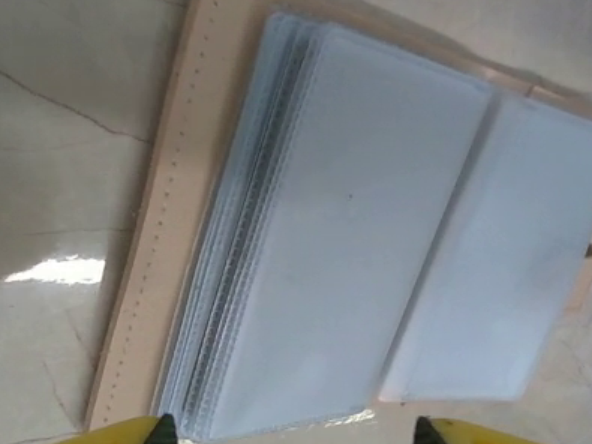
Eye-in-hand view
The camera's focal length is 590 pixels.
Pixel (x=484, y=126) lies at roughly 14.6 cm from the camera.
The camera depth at pixel (x=128, y=227) is 11.6 cm.
From the viewpoint of this photo, pixel (x=42, y=114) is 9.8 cm away.
Seen from the camera, pixel (x=27, y=371) lies at a depth of 11.7 cm.
The nearer to the camera, of pixel (x=568, y=357) and pixel (x=331, y=345), is pixel (x=331, y=345).
